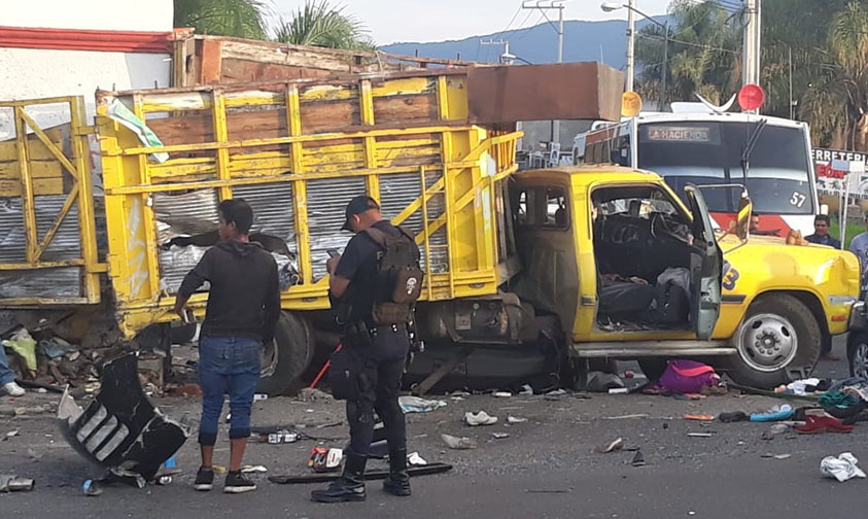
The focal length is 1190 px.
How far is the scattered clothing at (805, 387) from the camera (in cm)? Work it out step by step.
Edge pixels: (786, 387), (820, 381)
True span ≈ 28.3 cm
Span in pixels = √((820 − 786)² + (387 − 381)²) = 35 px
Depth = focal length × true span ÷ span in pixels = 1190 × 28.3 ÷ 35 = 962.2 cm
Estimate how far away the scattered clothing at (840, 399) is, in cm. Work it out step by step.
Edge pixels: (817, 403), (863, 399)
True span ≈ 31.8 cm
Span in pixels = √((863 − 817)² + (403 − 399)²) = 46 px
Depth = focal length × true span ÷ span in pixels = 1190 × 31.8 ÷ 46 = 822.7 cm
